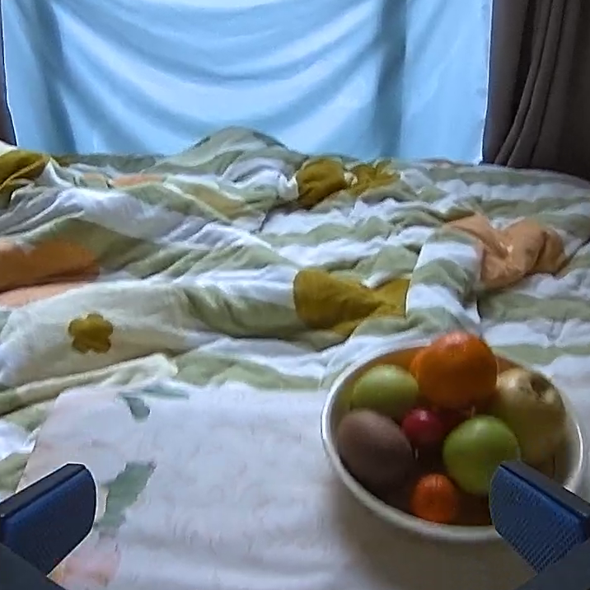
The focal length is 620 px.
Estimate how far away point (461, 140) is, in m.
1.614
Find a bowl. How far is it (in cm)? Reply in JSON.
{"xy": [572, 458], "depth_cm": 40.8}
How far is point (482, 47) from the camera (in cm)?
146.4
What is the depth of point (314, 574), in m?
0.371
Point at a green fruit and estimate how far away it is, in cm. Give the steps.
Position in the image: (480, 443)
Edges: (453, 480), (502, 422)
Size in the image = √((502 - 453)² + (480 - 422)²) = 76 px
Actual size ≈ 5.0 cm
Distance from the camera = focal length × actual size / size in the image = 620 × 5.0 / 76 = 40.8 cm
